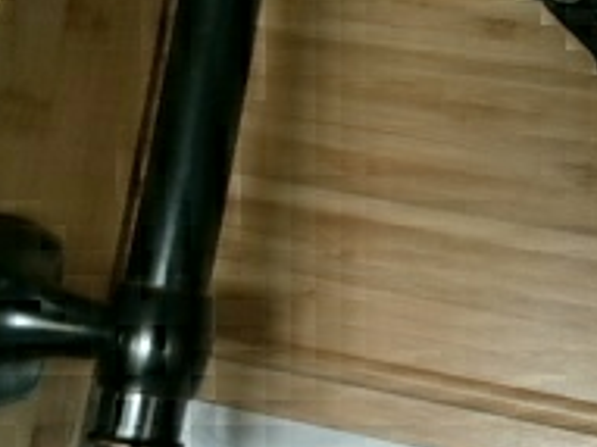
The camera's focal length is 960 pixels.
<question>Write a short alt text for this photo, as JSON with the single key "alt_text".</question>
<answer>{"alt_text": "Close-up of a shiny black bar with a rounded joint in front of a light brown wooden surface"}</answer>
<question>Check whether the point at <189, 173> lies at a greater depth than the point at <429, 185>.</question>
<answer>Nope.</answer>
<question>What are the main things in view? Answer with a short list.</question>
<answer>A glossy black bar with a joint, a wood-grained surface</answer>
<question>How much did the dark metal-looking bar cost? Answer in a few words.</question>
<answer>Can't tell from the photo</answer>
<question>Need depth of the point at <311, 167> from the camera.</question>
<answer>0.327 m.</answer>
